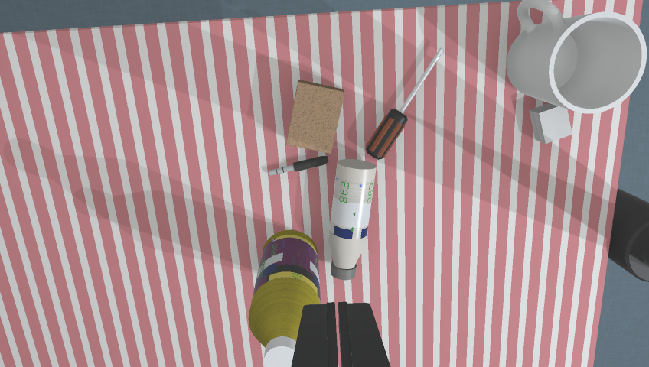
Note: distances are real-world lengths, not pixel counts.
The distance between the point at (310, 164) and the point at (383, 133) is 8.9 cm.
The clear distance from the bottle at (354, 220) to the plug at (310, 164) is 1.2 cm.
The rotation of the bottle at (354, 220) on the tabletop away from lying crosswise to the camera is 84°.
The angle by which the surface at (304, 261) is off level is 90°.
